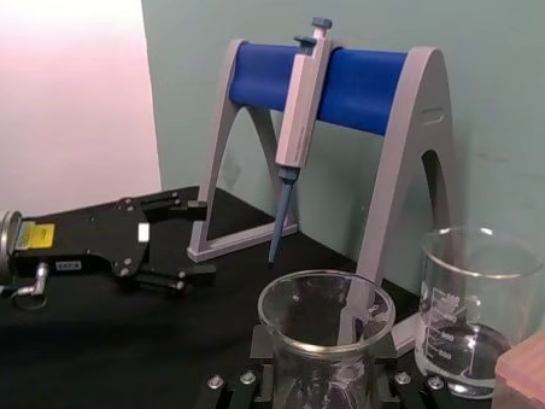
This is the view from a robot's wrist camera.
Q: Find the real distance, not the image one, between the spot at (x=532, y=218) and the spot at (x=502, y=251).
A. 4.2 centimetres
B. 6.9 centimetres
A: A
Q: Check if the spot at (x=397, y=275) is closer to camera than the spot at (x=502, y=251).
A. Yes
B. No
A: B
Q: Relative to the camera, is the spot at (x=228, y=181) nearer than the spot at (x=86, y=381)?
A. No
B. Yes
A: A
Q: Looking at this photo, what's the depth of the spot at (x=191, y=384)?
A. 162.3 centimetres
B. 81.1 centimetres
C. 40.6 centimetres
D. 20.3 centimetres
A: C
